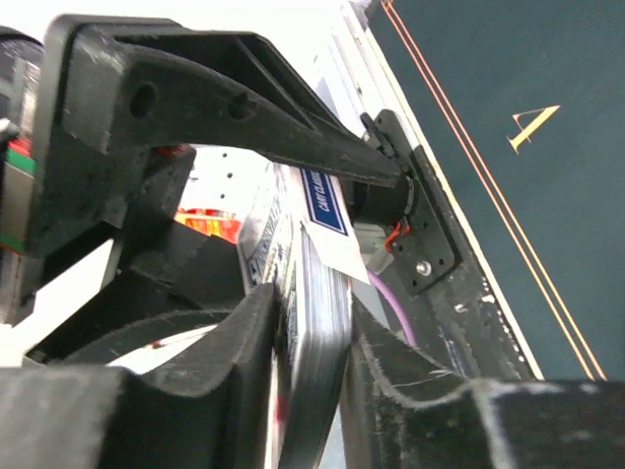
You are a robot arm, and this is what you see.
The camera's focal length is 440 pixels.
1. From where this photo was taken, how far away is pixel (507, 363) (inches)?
13.3 in
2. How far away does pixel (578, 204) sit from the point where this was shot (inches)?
11.7 in
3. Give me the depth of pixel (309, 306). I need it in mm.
106 mm
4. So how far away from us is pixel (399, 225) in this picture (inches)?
17.5 in
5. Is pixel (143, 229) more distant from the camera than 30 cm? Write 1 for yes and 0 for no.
0
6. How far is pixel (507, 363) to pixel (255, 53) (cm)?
29.7 cm
